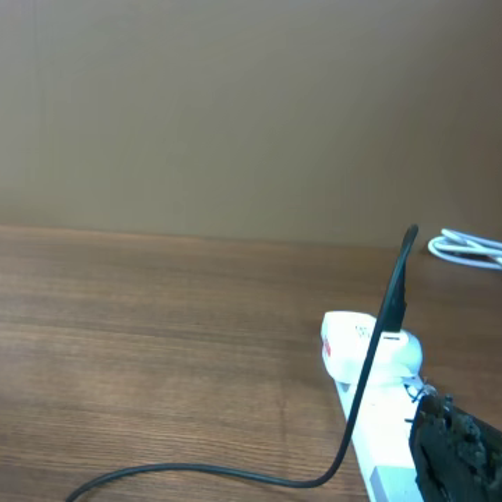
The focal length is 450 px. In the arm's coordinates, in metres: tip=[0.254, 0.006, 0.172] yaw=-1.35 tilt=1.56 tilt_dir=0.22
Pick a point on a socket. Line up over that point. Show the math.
Socket: pixel (374, 398)
Spot straight below the gripper: below the image
Offset right in the image ≈ 0.140 m
Offset up in the image ≈ 0.180 m
Image right, in the arm's axes = (cos(yaw), sin(yaw)) = (cos(-1.35), sin(-1.35)) = (0.219, -0.976)
Image up, in the arm's axes = (-sin(yaw), cos(yaw)) = (0.976, 0.219)
Move = offset right × image right + offset up × image up = 0.140 × (0.219, -0.976) + 0.180 × (0.976, 0.219) = (0.206, -0.097) m
New position = tip + move = (0.254, 0.006) + (0.206, -0.097) = (0.460, -0.091) m
Length of the move = √(0.206² + (-0.097)²) = 0.228 m
Already lined up (within 0.02 m)? 0.228 ≥ 0.02, so no
